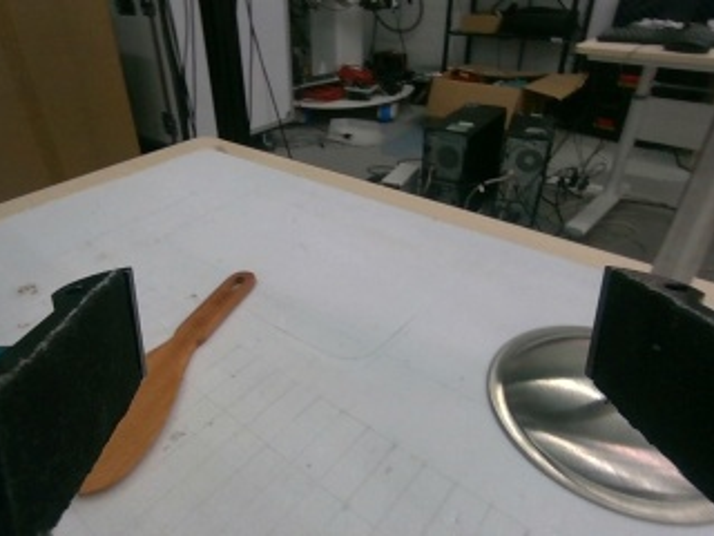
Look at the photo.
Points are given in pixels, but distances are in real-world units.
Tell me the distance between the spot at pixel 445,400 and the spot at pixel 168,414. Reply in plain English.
The segment joining the spot at pixel 445,400 and the spot at pixel 168,414 has a length of 0.177 m.

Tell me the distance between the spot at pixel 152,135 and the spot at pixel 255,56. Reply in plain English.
The segment joining the spot at pixel 152,135 and the spot at pixel 255,56 has a length of 0.655 m.

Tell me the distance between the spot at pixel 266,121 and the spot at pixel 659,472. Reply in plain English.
The segment joining the spot at pixel 266,121 and the spot at pixel 659,472 has a length of 2.649 m.

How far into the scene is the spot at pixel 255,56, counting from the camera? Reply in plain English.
From the viewpoint of this photo, the spot at pixel 255,56 is 2.419 m away.

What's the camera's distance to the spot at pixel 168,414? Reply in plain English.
The depth of the spot at pixel 168,414 is 0.299 m.

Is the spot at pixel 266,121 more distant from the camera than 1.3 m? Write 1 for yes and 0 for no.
1

